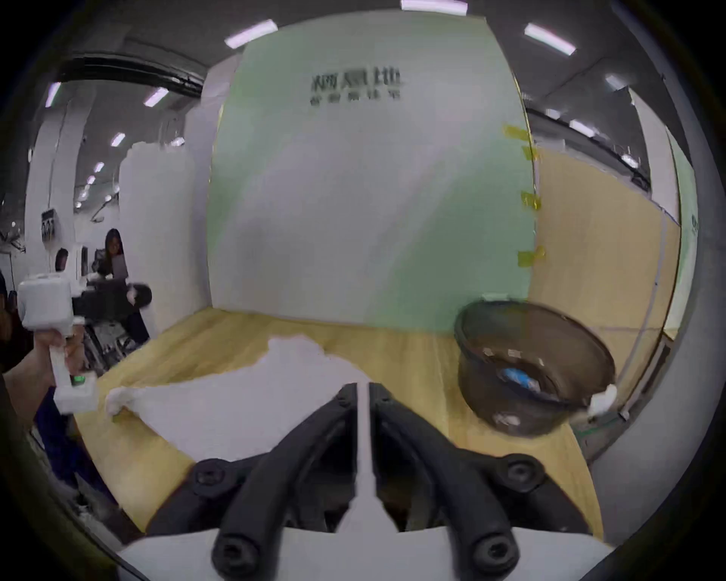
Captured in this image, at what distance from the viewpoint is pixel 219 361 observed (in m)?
0.461

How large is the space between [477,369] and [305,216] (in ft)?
1.902

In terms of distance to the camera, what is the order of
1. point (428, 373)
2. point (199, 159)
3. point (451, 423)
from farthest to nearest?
point (199, 159), point (428, 373), point (451, 423)

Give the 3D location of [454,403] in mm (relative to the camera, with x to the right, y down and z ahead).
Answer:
(183, 225, 368)

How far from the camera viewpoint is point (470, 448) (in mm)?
268

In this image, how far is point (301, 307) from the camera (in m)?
0.675

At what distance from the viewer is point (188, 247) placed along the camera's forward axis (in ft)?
2.132

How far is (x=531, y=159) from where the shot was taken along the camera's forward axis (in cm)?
44.3

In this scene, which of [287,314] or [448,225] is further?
[287,314]

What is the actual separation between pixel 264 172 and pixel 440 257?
61.6 centimetres

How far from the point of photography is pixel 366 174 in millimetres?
548

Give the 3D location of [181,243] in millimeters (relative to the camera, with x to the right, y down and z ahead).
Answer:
(-693, -182, 616)

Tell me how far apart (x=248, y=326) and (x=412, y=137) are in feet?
2.526

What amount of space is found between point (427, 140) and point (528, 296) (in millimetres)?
558

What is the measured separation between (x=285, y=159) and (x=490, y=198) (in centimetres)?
63.0

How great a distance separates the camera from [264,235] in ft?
2.084

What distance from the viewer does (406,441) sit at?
6.0cm

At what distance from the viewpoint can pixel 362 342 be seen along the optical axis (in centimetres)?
58.3

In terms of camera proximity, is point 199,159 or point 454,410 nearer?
point 454,410

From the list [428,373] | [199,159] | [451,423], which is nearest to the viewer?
[451,423]

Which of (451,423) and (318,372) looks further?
(318,372)

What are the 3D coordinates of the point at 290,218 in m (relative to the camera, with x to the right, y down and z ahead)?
(-0.221, -0.223, 0.609)

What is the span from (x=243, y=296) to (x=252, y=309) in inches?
2.22
